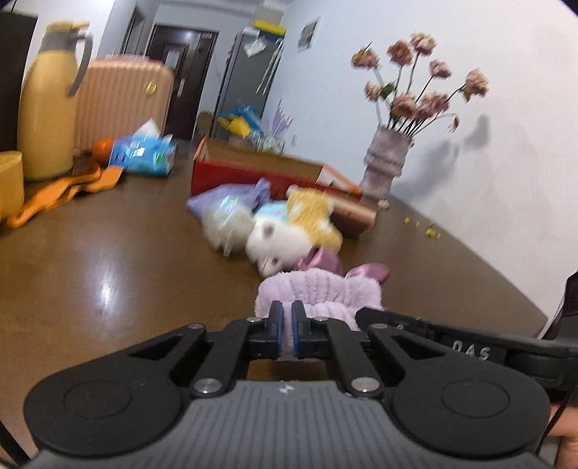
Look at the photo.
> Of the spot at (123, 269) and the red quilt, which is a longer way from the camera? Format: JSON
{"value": null}
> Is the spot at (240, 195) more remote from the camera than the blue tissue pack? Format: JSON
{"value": false}
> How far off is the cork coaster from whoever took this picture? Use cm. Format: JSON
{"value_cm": null}
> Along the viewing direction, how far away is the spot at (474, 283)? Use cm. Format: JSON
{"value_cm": 46.6}
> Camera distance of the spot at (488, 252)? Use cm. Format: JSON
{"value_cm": 63.5}
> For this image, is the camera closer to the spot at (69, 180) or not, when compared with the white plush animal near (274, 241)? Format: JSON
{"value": false}
